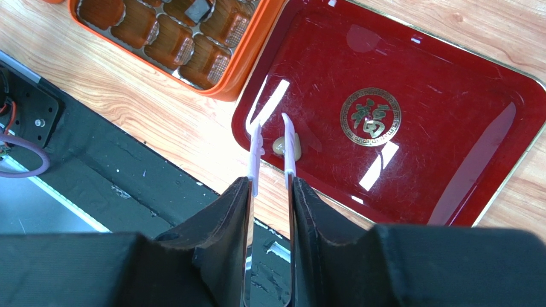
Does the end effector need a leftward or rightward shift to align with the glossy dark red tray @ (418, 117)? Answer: Right.
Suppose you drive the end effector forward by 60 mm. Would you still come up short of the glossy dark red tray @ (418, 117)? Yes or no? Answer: Yes.
